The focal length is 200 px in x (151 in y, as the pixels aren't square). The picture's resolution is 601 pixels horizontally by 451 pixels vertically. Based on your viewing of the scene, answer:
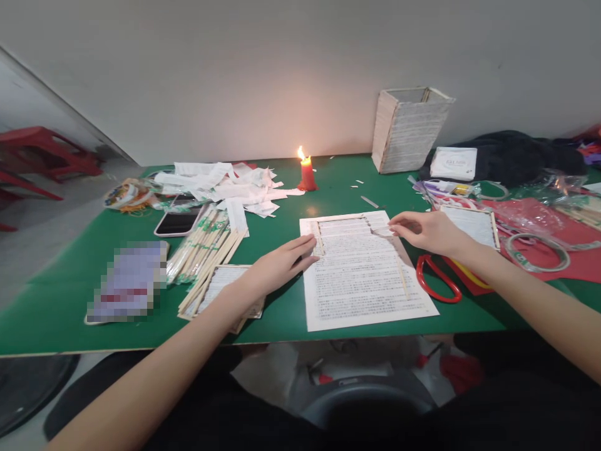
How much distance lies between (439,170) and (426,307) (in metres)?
0.41

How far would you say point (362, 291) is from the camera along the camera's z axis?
30.0cm

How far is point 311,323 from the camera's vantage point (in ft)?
0.93

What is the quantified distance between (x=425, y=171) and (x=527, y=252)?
12.64 inches

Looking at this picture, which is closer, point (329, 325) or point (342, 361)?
point (329, 325)

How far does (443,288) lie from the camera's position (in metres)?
0.28

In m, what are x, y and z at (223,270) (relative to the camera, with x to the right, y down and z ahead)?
(-0.128, 0.102, 0.365)

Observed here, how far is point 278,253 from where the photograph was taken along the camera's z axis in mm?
316

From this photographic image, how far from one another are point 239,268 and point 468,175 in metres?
0.56

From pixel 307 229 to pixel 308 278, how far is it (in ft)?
0.42

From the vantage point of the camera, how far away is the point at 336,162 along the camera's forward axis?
0.58 m

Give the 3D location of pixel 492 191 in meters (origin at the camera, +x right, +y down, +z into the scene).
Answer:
(0.473, -0.111, 0.419)

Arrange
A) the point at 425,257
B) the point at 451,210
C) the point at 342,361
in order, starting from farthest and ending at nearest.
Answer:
1. the point at 342,361
2. the point at 451,210
3. the point at 425,257

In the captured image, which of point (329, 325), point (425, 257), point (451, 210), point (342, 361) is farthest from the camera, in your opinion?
point (342, 361)

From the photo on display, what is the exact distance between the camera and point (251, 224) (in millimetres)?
443

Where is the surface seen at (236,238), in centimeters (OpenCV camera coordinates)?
(-12.3, 3.4, 42.0)

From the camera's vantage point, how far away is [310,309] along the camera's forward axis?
0.29 metres

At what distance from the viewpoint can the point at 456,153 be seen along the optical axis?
0.44 m

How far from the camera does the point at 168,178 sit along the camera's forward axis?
49.3cm

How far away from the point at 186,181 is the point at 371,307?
1.669 ft

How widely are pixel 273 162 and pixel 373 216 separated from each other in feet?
1.27

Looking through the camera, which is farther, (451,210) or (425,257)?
(451,210)
